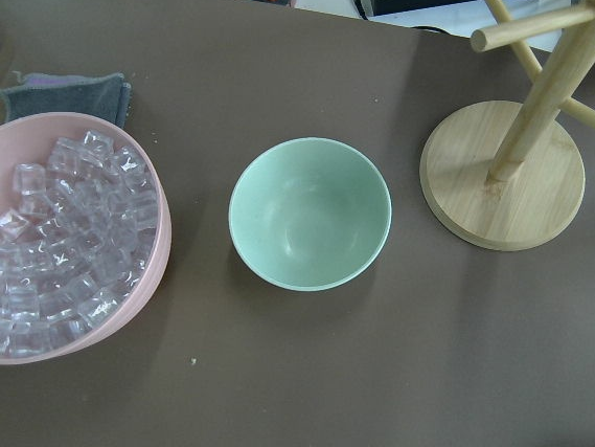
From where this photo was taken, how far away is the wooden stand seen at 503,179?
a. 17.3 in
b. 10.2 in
a
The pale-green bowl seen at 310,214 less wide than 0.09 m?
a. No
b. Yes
a
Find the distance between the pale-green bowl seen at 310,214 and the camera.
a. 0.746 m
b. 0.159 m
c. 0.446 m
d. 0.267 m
c
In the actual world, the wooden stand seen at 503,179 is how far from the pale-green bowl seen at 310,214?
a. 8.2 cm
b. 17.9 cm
b
